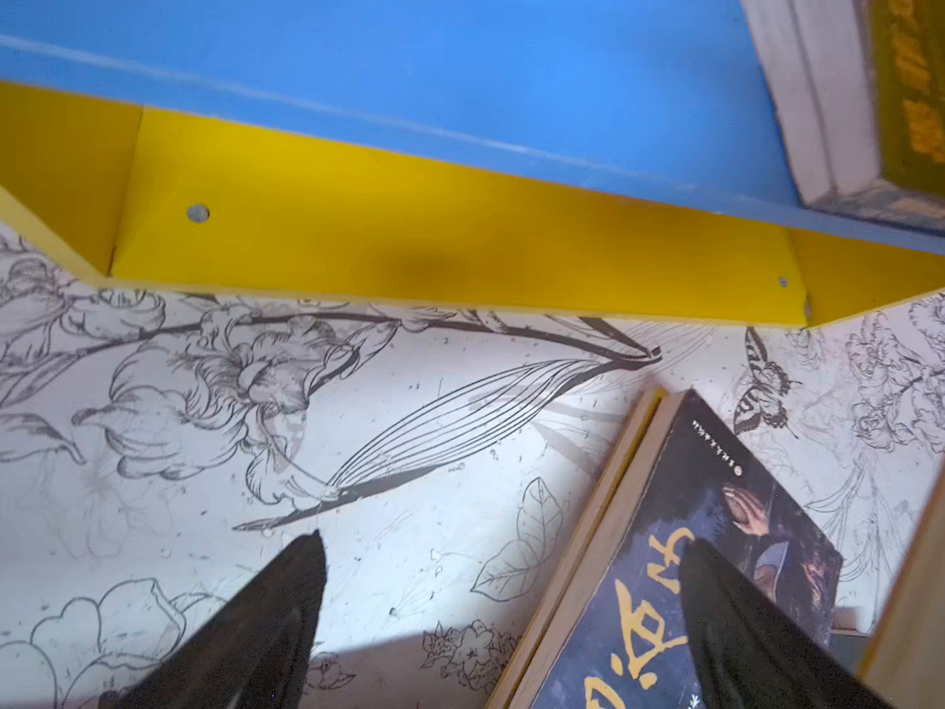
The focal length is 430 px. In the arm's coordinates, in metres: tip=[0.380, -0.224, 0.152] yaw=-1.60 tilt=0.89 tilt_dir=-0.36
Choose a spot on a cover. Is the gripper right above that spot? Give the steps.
Cover: at (624, 662)
Spot straight below the gripper: (392, 524)
Offset right in the picture ≈ 0.104 m
Offset up in the picture ≈ -0.055 m
Picture right, in the arm's axes = (cos(yaw), sin(yaw)) = (cos(-1.60), sin(-1.60)) = (-0.029, -1.000)
Picture up, in the arm's axes = (-sin(yaw), cos(yaw)) = (1.000, -0.029)
Move = offset right * picture right + offset up * picture up = 0.104 * (-0.029, -1.000) + (-0.055) * (1.000, -0.029) = (-0.058, -0.102) m
New position = tip + move = (0.380, -0.224) + (-0.058, -0.102) = (0.322, -0.326) m
Distance to move = sqrt((-0.058)^2 + (-0.102)^2) = 0.117 m
Lined up (within 0.02 m)? 0.117 >= 0.02, so no
